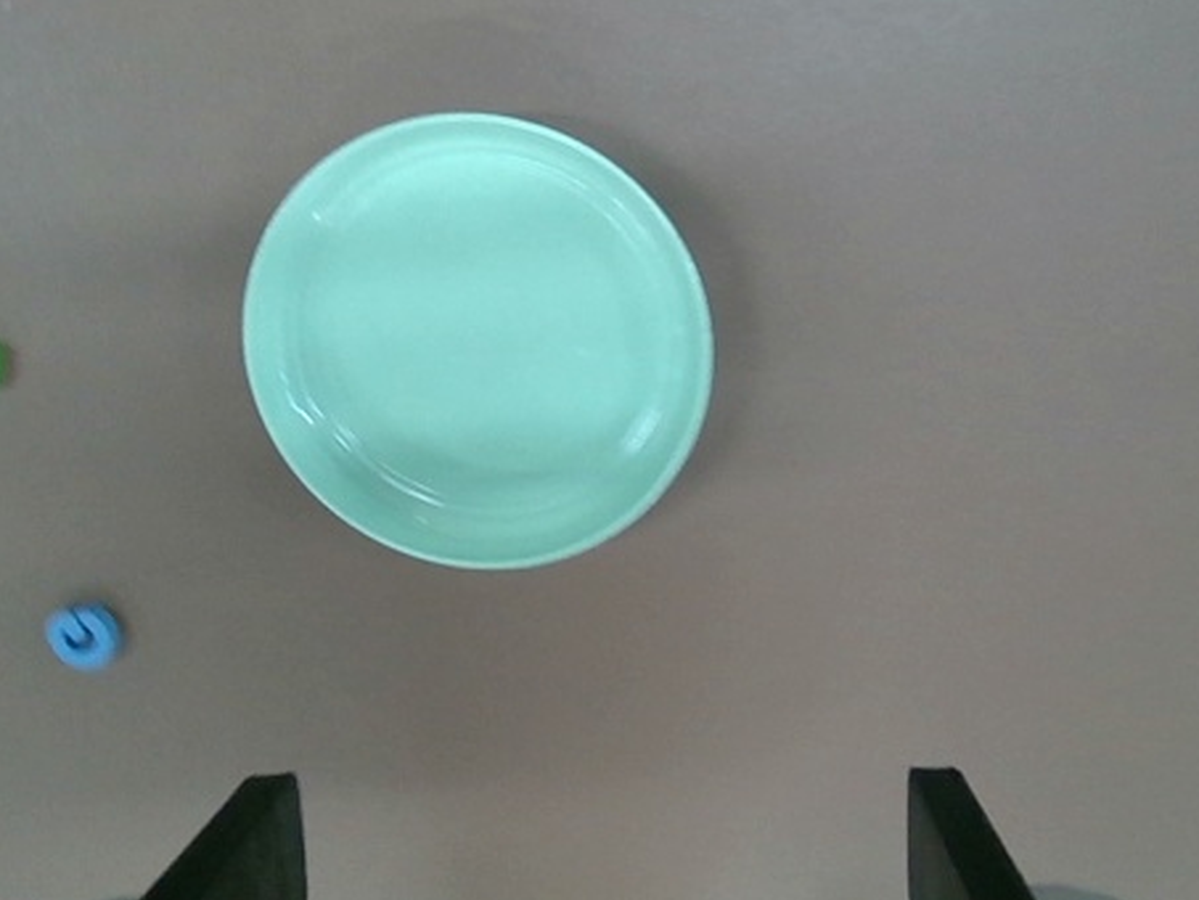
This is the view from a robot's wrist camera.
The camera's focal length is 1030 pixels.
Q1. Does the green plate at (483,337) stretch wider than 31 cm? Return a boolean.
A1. False

